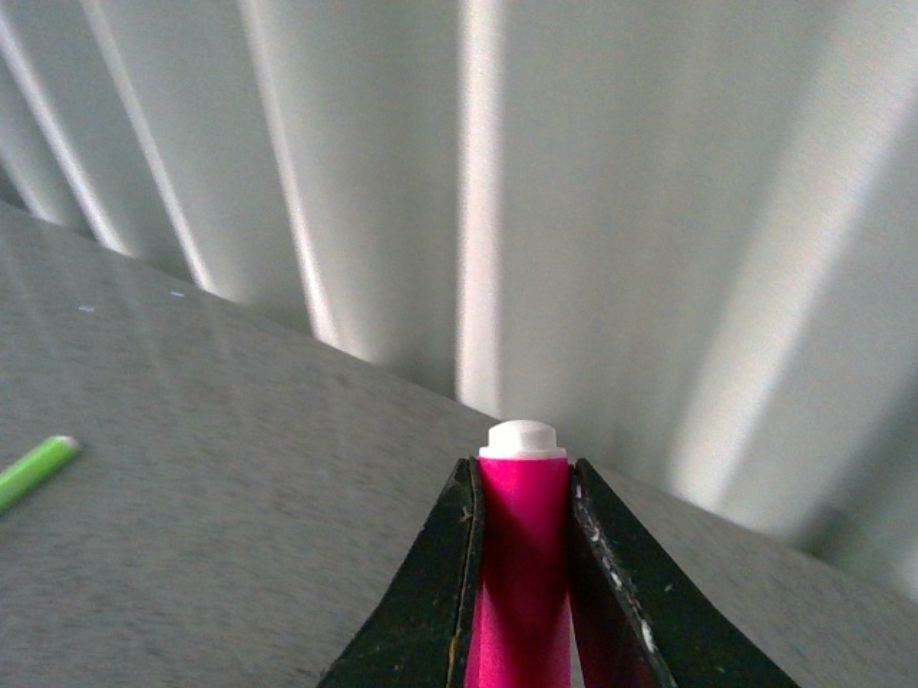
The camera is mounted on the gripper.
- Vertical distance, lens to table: 0.295 m.
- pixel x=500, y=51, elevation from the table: 0.232 m.
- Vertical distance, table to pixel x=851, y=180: 0.206 m.
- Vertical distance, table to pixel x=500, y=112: 0.207 m.
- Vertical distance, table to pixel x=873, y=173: 0.211 m.
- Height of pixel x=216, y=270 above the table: 0.026 m.
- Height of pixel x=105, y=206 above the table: 0.055 m.
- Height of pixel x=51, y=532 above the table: 0.000 m.
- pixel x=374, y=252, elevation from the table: 0.083 m.
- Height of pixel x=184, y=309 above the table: 0.000 m.
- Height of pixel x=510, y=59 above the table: 0.229 m.
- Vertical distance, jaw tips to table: 0.211 m.
